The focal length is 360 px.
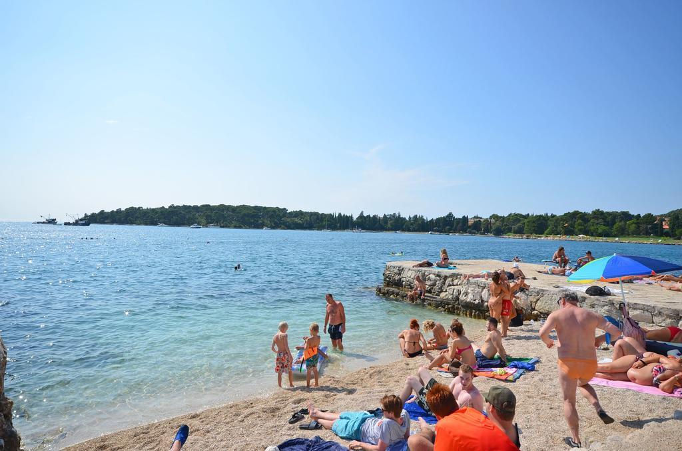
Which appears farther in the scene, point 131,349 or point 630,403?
point 131,349

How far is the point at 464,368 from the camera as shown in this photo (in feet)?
15.8

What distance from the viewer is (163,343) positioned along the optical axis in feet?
35.5

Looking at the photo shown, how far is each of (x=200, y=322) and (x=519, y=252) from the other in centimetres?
5584

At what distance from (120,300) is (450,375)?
52.6 feet

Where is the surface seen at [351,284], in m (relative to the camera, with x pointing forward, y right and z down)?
(22.84, 0.66, 3.78)

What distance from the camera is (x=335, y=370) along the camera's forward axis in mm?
9062

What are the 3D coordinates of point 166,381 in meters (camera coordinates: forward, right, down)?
(8.19, -4.01, 3.59)

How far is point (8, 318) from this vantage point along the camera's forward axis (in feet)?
43.9

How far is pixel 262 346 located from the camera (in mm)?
10555

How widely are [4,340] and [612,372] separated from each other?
1579 centimetres

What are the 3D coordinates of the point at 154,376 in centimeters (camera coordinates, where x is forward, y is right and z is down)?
(843, -440, 358)

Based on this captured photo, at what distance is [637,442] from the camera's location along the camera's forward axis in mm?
3967

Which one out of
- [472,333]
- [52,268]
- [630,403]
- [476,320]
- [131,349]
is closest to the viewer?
[630,403]

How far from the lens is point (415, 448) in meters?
3.84

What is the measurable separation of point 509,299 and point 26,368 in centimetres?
1284

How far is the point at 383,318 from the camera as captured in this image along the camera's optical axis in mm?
14445

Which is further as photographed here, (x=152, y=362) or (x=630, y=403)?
(x=152, y=362)

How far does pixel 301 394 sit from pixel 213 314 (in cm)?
851

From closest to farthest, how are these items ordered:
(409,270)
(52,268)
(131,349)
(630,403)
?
(630,403) < (131,349) < (409,270) < (52,268)

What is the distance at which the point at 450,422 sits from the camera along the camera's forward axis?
2.95m

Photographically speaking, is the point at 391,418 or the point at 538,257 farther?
the point at 538,257

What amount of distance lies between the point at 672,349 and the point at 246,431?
7.87 metres
